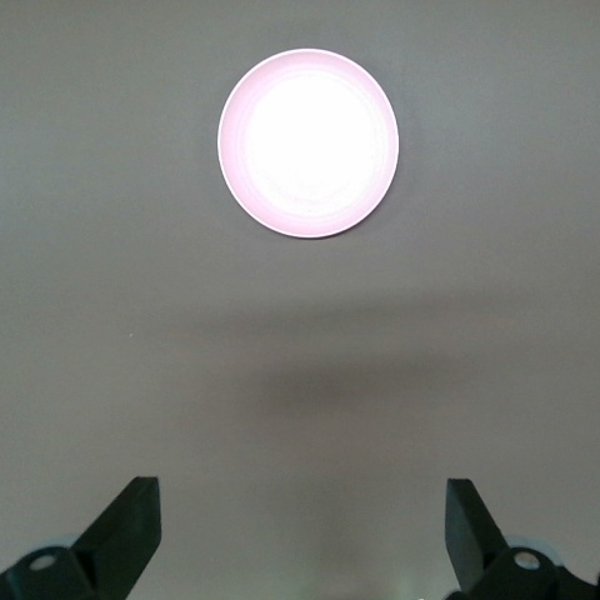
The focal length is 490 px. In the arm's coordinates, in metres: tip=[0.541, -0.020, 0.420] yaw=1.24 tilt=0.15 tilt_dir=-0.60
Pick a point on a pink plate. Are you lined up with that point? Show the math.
Pink plate: at (308, 140)
Spot straight below the gripper: (341, 274)
Offset right in the image ≈ -0.034 m
Offset up in the image ≈ 0.152 m
Image right, in the arm's axes = (cos(yaw), sin(yaw)) = (cos(1.24), sin(1.24)) = (0.325, 0.946)
Image up, in the arm's axes = (-sin(yaw), cos(yaw)) = (-0.946, 0.325)
Move = offset right · image right + offset up · image up = -0.034 · (0.325, 0.946) + 0.152 · (-0.946, 0.325) = (-0.155, 0.017) m
Target = tip + move = (0.541, -0.020) + (-0.155, 0.017) = (0.386, -0.003) m
Length of the move = √((-0.155)² + 0.017²) = 0.156 m
Lined up (within 0.02 m)? 0.156 ≥ 0.02, so no
